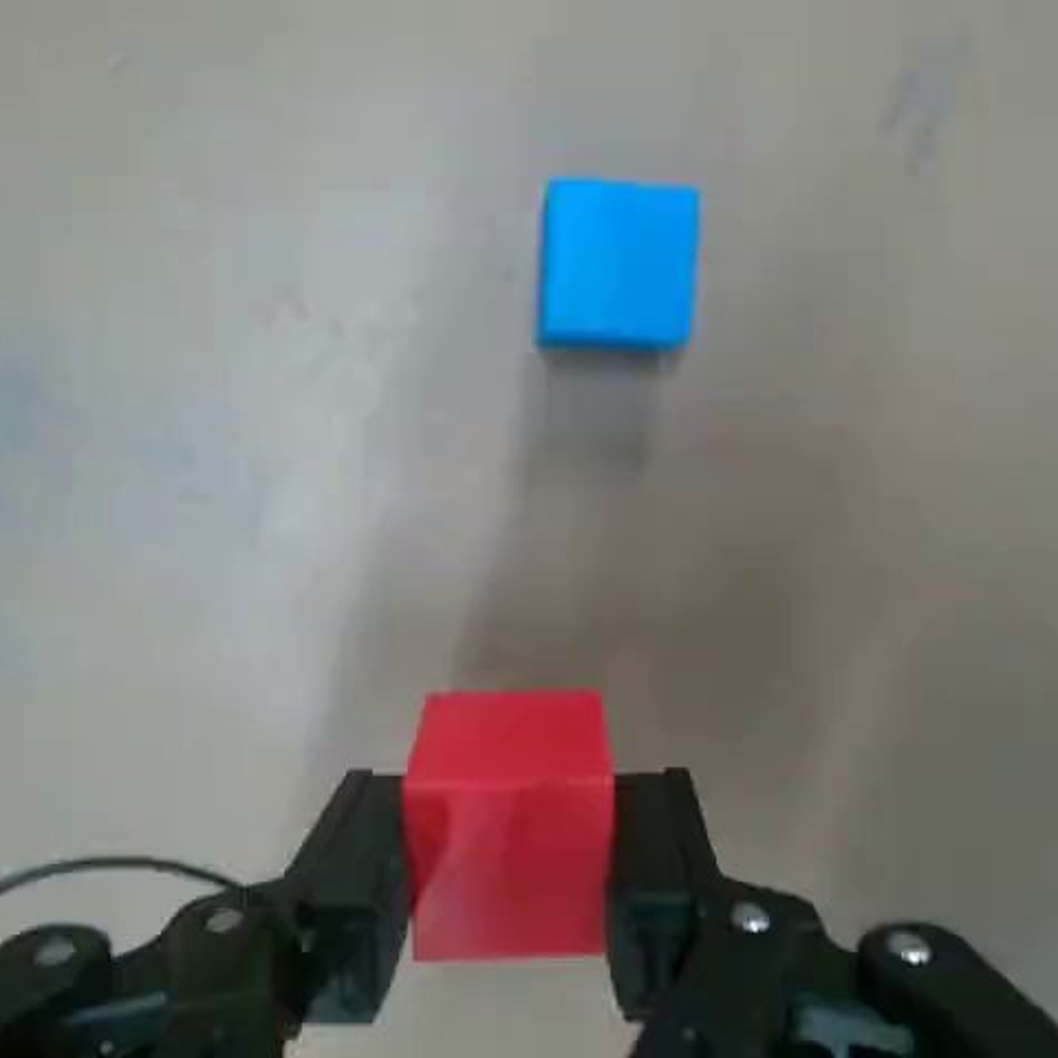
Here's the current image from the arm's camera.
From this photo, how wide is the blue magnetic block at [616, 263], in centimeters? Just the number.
3.7
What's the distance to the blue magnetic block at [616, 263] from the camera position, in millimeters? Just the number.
195
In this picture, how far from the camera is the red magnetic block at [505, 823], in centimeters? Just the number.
12.7
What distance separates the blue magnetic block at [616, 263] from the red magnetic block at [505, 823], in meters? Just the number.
0.127
